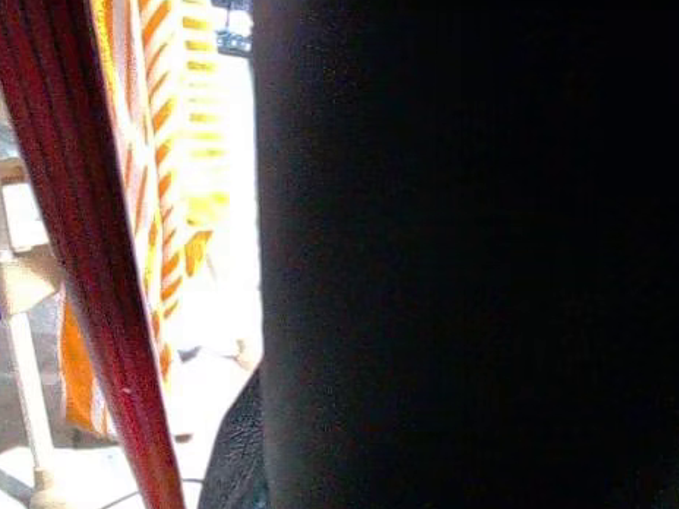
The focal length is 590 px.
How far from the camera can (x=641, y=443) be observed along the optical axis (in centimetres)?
6.1

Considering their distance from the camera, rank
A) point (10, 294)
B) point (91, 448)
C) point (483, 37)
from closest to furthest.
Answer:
point (483, 37) < point (10, 294) < point (91, 448)

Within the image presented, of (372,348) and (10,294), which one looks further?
(10,294)

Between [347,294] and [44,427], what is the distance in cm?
96.0

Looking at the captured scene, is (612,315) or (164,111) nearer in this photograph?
(612,315)

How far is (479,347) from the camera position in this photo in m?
0.058

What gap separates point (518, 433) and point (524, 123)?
3.1 cm

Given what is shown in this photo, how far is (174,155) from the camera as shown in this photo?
0.907 m

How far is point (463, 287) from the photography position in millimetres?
57

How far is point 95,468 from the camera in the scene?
95.4 centimetres

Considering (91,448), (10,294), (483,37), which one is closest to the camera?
(483,37)

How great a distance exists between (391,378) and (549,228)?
2.1cm

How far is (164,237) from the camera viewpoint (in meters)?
0.929

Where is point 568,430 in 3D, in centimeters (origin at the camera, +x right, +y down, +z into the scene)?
(2.3, 1.8, 6.1)

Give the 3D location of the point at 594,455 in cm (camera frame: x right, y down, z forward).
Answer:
(2.6, 2.1, 6.2)

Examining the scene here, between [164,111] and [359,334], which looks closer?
[359,334]

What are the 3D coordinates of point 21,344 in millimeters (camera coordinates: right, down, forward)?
(-454, 128, 840)

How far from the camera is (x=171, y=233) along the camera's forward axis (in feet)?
3.105

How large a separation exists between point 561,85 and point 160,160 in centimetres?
88.8

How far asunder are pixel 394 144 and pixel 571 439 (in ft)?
0.115

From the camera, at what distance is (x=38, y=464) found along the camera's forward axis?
2.848ft

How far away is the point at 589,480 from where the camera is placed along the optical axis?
0.063m
